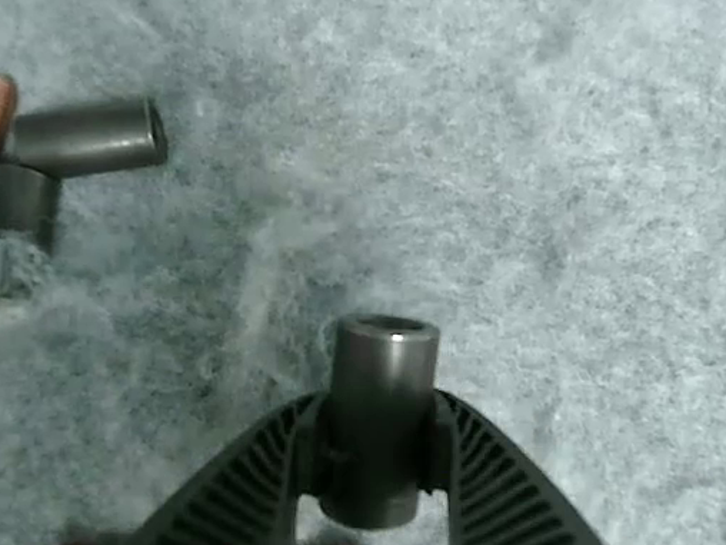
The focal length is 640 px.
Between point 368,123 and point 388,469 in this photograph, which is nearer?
point 388,469

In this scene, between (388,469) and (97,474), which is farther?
(97,474)

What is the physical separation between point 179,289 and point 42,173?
0.143 feet

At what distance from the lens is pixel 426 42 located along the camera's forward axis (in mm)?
197

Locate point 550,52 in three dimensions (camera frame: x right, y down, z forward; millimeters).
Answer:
(58, -68, 199)

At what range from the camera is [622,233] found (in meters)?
0.18

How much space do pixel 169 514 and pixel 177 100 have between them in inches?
5.11

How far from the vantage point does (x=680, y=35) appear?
0.669 ft

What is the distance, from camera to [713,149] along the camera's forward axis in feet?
0.63

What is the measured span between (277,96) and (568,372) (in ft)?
0.37

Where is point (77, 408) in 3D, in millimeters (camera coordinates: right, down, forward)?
(-68, 33, 160)

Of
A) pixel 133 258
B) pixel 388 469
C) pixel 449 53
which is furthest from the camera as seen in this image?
pixel 449 53

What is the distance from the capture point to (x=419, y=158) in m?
0.18

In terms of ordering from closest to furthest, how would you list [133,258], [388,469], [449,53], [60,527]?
[388,469] < [60,527] < [133,258] < [449,53]

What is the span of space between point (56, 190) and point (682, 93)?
0.18 m

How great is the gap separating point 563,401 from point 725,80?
119mm

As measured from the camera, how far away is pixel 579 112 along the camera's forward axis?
0.19m

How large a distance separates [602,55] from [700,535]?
14.2 centimetres

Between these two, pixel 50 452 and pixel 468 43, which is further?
pixel 468 43

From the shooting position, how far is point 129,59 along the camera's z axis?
0.627 ft

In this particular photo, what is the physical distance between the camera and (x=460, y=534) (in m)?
0.09

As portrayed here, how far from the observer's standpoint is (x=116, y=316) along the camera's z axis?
0.550ft

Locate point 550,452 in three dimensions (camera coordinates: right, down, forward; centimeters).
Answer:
(4.8, 4.6, 16.0)
